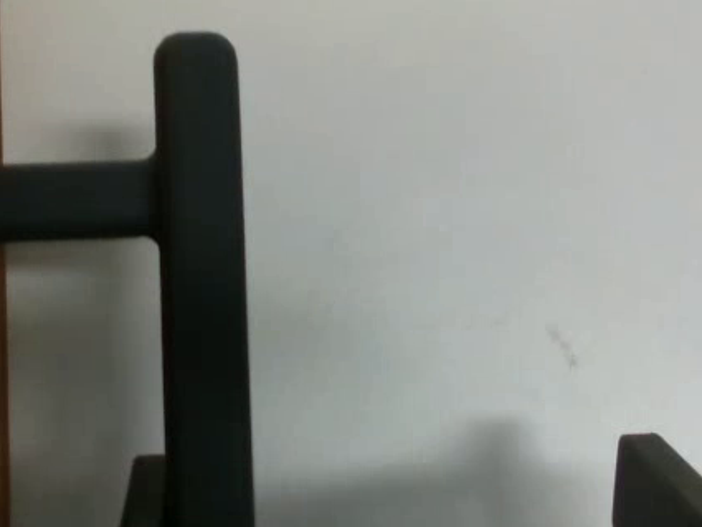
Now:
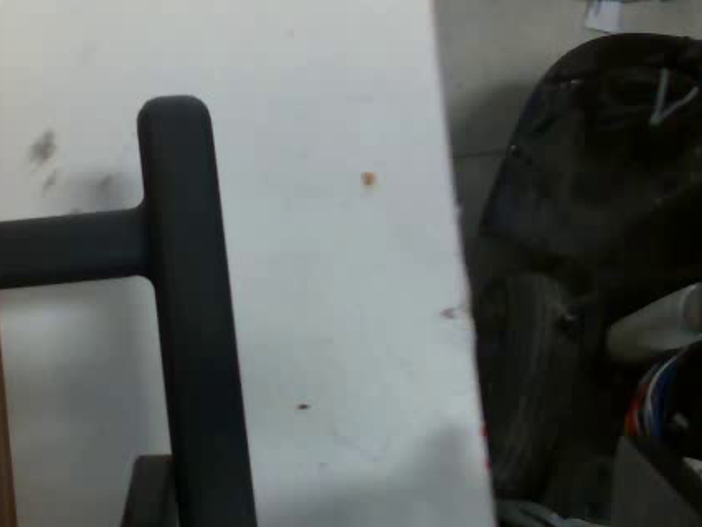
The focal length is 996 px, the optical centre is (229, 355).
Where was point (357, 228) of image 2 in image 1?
out of view
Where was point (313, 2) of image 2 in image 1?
out of view
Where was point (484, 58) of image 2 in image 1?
out of view
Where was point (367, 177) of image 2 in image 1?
out of view
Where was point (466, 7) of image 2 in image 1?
out of view
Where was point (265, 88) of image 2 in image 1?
out of view
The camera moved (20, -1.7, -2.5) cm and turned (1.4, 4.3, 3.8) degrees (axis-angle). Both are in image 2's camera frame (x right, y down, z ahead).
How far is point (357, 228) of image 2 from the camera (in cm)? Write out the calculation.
Match in image 1: out of view, so can't triangulate
Depth by eye ≈ 25.0 cm
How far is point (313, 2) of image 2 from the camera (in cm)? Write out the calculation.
Match in image 1: out of view, so can't triangulate
Depth by eye ≈ 25.6 cm
